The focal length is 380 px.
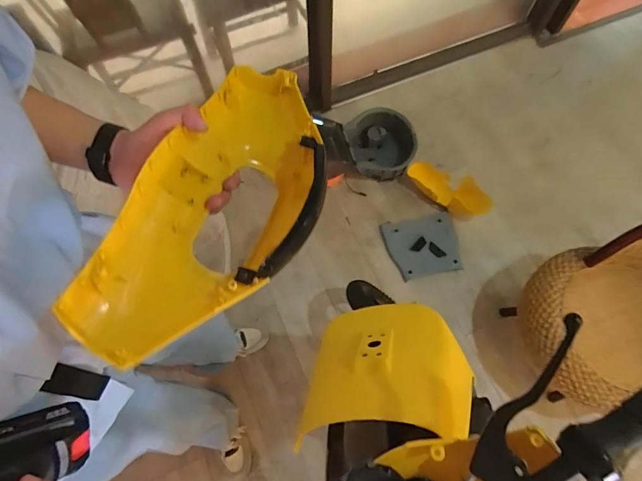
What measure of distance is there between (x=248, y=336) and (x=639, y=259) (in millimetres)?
1234

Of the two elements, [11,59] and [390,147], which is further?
[390,147]

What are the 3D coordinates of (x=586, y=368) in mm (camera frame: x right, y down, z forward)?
(730, 352, 1056)

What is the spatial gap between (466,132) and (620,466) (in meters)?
1.567

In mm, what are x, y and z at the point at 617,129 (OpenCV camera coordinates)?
(1203, -453, 1562)

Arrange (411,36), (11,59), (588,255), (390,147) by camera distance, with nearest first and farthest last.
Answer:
(11,59) → (588,255) → (390,147) → (411,36)

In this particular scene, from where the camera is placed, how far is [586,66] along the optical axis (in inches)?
68.15

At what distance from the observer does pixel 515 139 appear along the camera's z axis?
163.9 cm

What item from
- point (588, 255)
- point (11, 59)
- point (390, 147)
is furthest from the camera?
point (390, 147)

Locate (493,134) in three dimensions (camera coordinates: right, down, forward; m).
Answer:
(0.751, -0.463, 1.671)

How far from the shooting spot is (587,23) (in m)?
1.909

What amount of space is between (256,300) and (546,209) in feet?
3.933

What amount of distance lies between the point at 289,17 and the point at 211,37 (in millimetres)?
399

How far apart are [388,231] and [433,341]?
0.852m

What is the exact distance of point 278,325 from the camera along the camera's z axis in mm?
1448

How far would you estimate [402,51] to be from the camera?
1785mm

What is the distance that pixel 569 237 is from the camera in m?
1.459

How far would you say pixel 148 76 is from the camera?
4.922 ft

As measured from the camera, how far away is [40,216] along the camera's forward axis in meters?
0.394

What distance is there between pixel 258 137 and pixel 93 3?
1.107 m

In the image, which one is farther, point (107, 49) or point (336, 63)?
point (336, 63)

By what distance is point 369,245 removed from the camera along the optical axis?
1.527m
